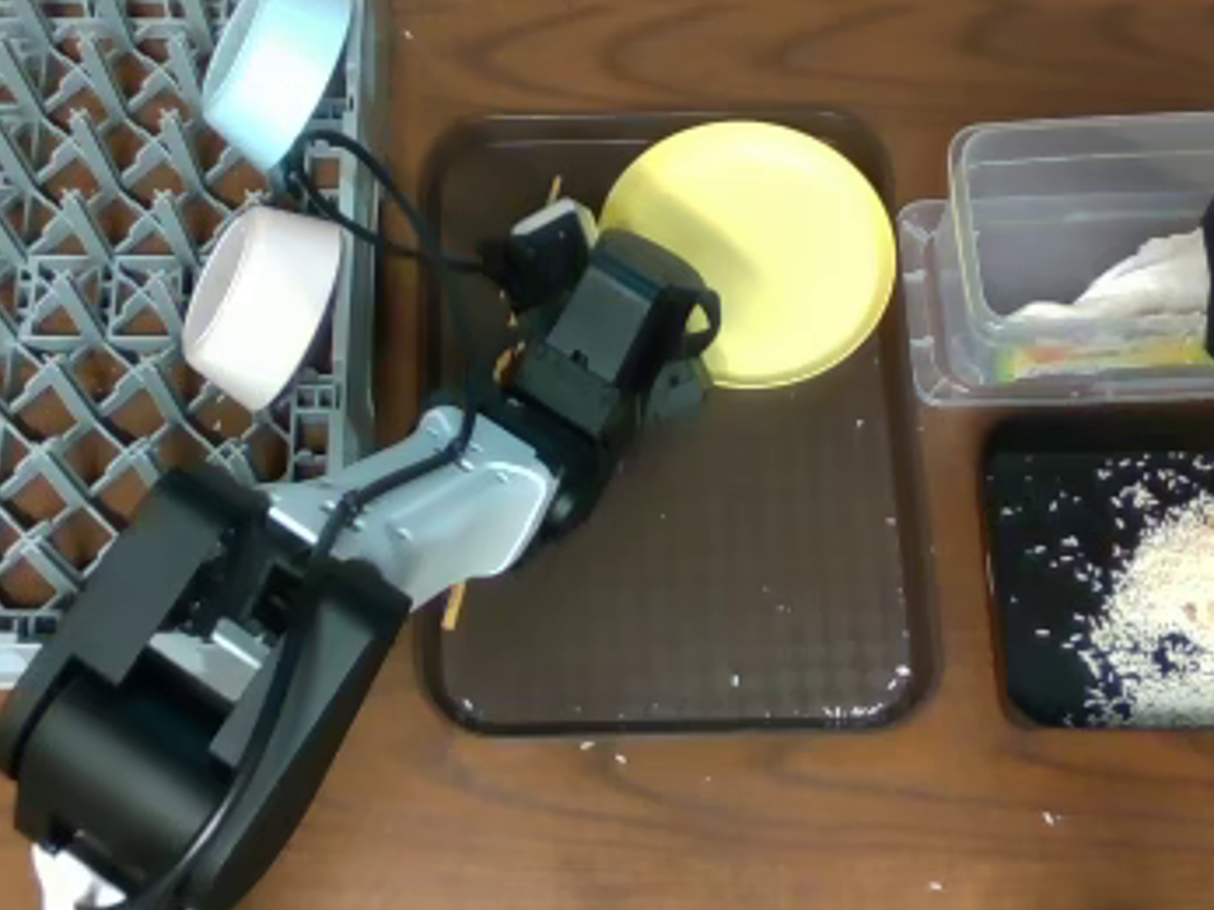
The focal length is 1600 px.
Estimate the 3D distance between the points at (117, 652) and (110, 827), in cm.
5.5
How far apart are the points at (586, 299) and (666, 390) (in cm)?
14.5
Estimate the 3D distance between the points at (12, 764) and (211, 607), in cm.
8.3
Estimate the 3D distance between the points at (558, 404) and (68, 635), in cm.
29.9
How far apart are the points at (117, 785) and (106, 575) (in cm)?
6.7
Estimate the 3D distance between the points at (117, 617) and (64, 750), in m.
0.04
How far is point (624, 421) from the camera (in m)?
0.79
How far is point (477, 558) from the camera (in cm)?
65.4
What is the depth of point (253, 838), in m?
0.50
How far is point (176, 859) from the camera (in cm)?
49.9
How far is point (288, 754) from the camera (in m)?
0.50
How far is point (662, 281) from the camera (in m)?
0.73
